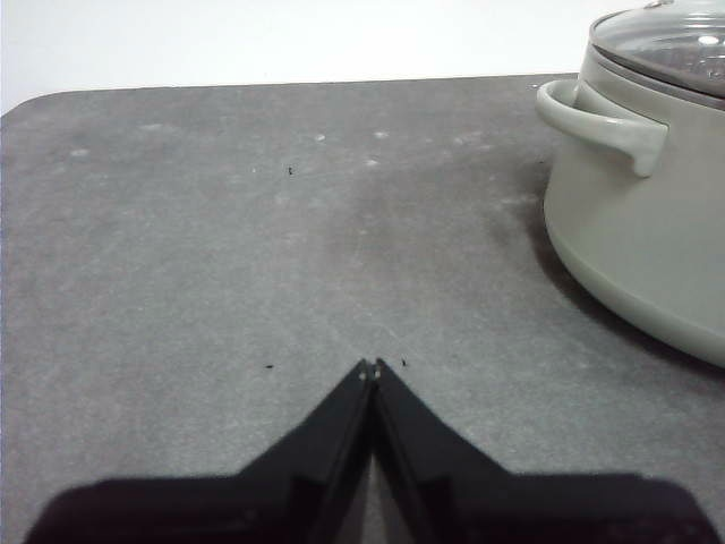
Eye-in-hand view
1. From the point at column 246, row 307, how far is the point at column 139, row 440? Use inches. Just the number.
3.9
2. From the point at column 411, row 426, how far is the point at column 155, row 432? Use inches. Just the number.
7.4
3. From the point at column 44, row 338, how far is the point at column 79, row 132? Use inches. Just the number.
13.5
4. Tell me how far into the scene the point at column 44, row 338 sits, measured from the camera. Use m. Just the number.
0.293
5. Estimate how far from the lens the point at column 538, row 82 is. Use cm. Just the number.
68.2
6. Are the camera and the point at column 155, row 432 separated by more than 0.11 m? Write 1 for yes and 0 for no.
1
